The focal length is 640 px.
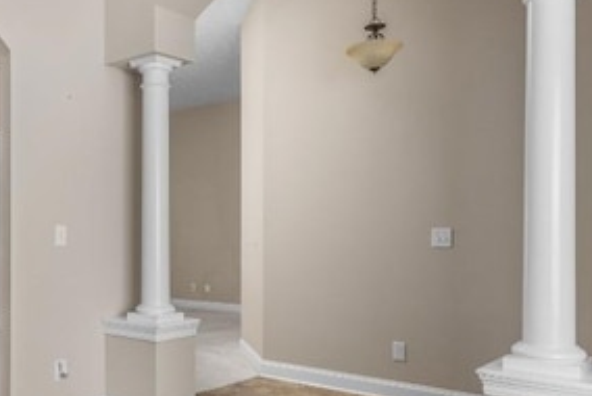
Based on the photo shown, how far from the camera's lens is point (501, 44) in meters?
4.48

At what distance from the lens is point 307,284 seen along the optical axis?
5188 mm

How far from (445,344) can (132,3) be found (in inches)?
120

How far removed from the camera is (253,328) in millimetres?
5759

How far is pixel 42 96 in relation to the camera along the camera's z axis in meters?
3.60

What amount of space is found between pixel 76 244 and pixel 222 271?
19.1 ft

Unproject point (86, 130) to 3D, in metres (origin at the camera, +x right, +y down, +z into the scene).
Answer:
(-1.31, -0.43, 3.87)

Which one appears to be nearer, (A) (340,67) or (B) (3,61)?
(B) (3,61)

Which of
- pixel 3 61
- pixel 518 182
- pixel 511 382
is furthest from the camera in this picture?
pixel 518 182

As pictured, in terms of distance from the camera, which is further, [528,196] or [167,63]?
[167,63]

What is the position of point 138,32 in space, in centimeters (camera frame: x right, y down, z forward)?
(-98, -102, 390)

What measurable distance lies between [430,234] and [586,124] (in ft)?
3.87

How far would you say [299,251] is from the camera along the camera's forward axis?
5.25m

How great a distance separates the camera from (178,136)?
32.6 feet

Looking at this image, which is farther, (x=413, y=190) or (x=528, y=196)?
(x=413, y=190)

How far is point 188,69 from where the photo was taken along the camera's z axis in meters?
7.77

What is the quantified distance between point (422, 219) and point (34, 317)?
8.93 feet

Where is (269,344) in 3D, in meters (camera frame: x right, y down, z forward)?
(-0.23, 1.24, 5.34)

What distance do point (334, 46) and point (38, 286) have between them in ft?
9.57

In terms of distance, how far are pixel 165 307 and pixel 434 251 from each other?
1.91m

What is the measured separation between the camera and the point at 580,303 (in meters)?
3.89

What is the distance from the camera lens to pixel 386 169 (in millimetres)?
4882

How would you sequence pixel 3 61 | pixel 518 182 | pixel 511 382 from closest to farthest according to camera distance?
pixel 511 382 < pixel 3 61 < pixel 518 182
